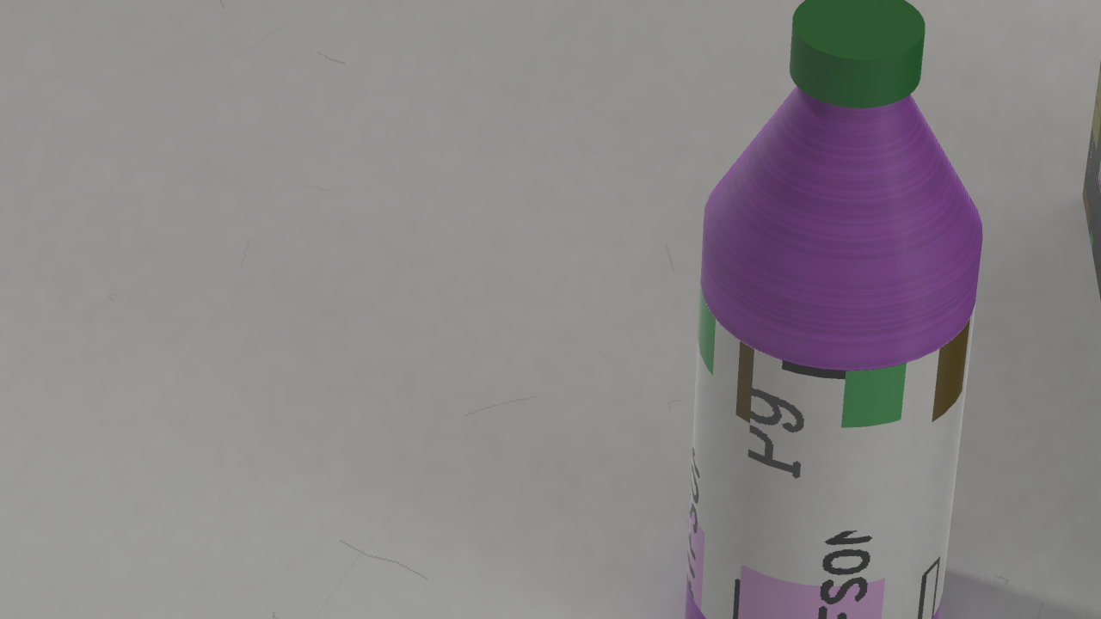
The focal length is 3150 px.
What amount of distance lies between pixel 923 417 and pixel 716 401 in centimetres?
5.0

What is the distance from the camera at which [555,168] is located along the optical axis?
0.984 meters

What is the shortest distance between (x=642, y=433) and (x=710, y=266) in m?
0.148

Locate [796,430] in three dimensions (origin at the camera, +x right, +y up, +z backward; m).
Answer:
(0.058, -0.029, -0.744)

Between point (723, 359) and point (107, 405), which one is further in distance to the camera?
point (107, 405)

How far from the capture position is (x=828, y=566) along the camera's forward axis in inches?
30.24

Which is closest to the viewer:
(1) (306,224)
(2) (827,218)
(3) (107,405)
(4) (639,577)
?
(2) (827,218)

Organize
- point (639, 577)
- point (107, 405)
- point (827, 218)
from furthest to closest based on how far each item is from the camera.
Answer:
point (107, 405) → point (639, 577) → point (827, 218)

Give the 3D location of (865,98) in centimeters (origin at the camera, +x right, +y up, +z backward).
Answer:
(7.1, 4.7, -70.6)

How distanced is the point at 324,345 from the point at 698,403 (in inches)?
6.89

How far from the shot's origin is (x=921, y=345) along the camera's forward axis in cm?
73.2

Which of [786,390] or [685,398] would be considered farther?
[685,398]

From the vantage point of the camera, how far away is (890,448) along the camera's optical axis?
29.44 inches

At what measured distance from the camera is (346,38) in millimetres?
1042

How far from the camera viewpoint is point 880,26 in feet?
2.330

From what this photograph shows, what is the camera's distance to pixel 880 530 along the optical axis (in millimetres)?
764

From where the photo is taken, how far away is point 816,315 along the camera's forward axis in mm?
722

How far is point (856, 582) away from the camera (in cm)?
77.2

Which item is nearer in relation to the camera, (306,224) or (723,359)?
(723,359)

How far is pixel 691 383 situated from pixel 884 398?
168 mm

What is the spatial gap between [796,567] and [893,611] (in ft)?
0.102

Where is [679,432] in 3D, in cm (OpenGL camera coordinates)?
(3.6, -3.5, -88.3)

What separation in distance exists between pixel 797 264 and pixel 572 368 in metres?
0.194
